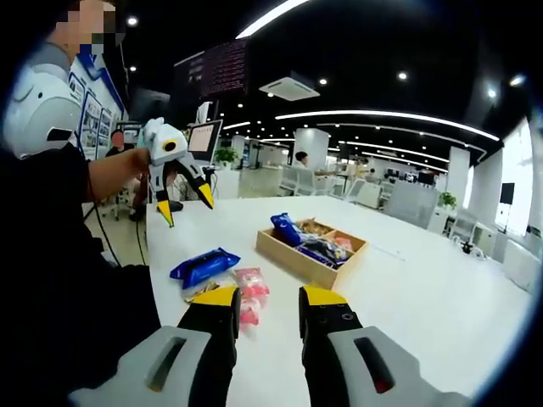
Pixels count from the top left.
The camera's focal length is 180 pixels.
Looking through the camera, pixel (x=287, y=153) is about 195.6 inches away.
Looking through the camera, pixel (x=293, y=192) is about 132.7 inches away.
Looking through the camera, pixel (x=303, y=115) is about 180.1 inches away.
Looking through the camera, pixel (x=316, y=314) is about 2.8 inches away.
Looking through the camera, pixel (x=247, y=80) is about 26.9 inches away.
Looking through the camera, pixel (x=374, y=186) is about 183.1 inches away.
